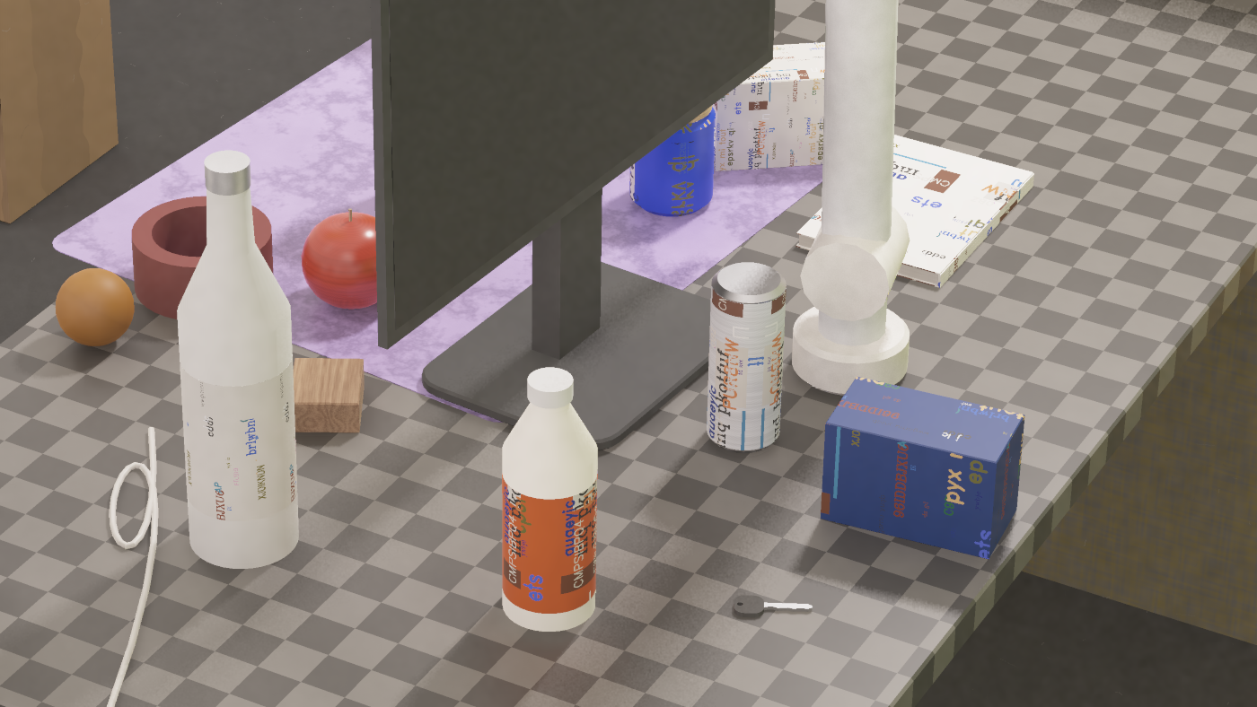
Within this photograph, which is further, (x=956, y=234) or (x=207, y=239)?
(x=956, y=234)

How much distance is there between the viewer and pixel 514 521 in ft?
8.366

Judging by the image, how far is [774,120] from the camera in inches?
121.92

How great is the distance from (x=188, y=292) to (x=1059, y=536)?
144.7 cm

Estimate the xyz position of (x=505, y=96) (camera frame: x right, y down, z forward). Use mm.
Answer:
(-85, -177, 2646)

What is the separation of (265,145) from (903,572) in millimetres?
761

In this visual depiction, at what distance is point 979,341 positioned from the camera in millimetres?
2905

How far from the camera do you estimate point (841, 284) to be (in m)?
2.793

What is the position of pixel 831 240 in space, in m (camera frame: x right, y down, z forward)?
(0.148, -0.082, 2.783)

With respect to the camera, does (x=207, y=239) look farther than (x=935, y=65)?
No

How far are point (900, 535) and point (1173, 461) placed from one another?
41.49 inches

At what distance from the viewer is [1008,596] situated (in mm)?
3801

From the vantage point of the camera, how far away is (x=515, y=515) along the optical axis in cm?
254.6

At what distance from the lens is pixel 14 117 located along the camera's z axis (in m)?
4.319

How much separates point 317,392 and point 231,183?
31.3 cm

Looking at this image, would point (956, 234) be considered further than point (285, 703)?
Yes

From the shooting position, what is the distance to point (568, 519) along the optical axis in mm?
2540

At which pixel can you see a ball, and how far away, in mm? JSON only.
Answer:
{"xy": [94, 307], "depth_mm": 2841}

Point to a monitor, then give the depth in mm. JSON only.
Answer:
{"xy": [534, 165], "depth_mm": 2710}
